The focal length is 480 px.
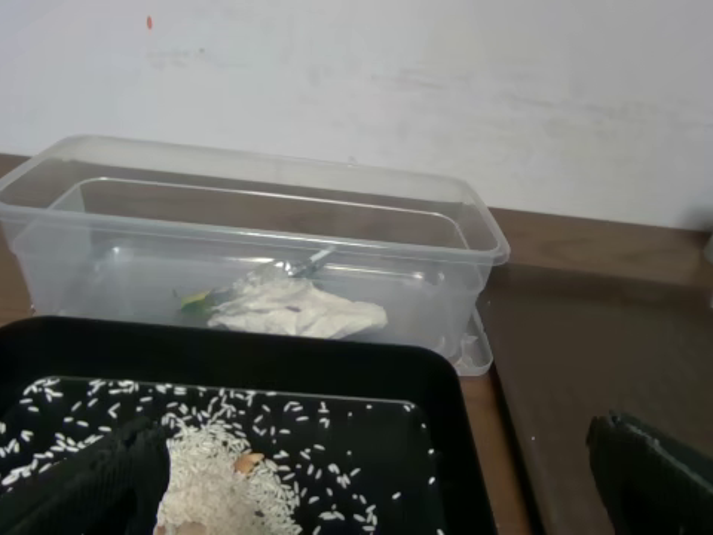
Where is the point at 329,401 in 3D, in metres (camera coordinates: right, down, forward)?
(-0.017, 0.087, 0.314)

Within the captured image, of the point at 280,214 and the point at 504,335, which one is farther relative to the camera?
the point at 280,214

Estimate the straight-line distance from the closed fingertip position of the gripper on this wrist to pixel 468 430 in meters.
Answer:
0.180

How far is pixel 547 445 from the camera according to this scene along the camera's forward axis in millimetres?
304

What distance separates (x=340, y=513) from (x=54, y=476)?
0.207 m

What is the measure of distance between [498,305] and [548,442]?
150 millimetres

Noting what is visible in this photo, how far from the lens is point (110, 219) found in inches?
10.76

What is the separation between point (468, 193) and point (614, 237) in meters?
0.325

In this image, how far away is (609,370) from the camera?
374mm

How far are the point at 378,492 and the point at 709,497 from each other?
22.6 centimetres

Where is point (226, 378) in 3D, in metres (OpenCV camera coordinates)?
(-0.082, 0.071, 0.311)

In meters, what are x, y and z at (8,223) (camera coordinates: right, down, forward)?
(-0.195, -0.025, 0.276)

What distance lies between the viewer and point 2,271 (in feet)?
1.298

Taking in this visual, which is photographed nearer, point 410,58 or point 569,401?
point 569,401

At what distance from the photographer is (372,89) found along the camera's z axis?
0.554 metres

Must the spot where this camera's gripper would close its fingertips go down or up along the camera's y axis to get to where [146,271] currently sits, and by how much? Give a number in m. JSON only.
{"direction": "up", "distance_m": 0.032}

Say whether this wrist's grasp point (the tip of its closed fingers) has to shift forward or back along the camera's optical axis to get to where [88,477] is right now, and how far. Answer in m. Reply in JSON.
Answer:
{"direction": "back", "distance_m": 0.019}

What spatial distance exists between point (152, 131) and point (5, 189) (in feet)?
1.014

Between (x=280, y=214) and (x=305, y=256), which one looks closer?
(x=305, y=256)

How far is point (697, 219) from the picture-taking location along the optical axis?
0.648 m

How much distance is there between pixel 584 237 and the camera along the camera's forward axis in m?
0.590

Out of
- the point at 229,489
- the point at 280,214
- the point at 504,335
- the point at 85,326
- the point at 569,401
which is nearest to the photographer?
the point at 229,489

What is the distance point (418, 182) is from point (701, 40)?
40.9cm

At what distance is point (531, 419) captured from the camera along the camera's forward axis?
320 mm

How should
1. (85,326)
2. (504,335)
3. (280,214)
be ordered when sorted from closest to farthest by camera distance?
(85,326)
(504,335)
(280,214)

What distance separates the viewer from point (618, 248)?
0.572m

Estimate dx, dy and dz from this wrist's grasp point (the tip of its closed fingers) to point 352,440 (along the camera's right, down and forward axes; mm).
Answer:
(-5, 71, 196)
